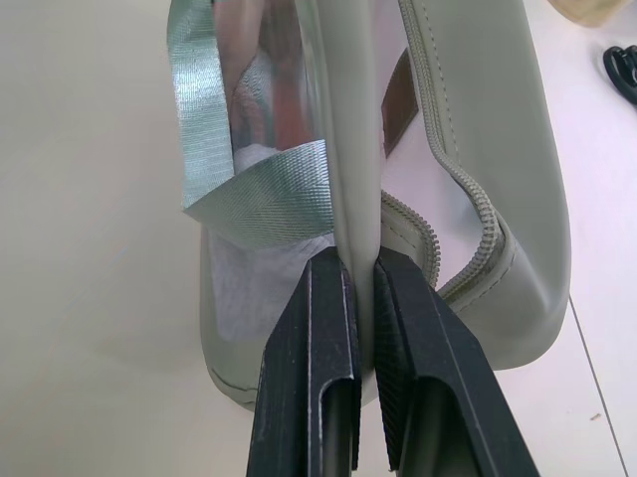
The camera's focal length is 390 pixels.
Where along the depth axis is the spot at pixel <584, 381>, counting from the camera?

About 28.1cm.

Would you say the spot at pixel <391, 307> or the spot at pixel <548, 204> is farther from the camera?

The spot at pixel <548, 204>.

Please report the distance between the lens and the spot at pixel <479, 189>.

About 9.9cm.

Please determine how far apart the spot at pixel <584, 381> and the spot at pixel <325, 129> are.

About 30.6cm.

From the camera's point of view, which is nearer: the spot at pixel <384, 397> or the spot at pixel <494, 306>?

The spot at pixel <384, 397>.

Tell me the distance from the viewpoint to the spot at pixel <325, 129>.

About 8.0cm.

need distance the spot at pixel <384, 397> to the spot at pixel <391, 307>

About 1.6cm.

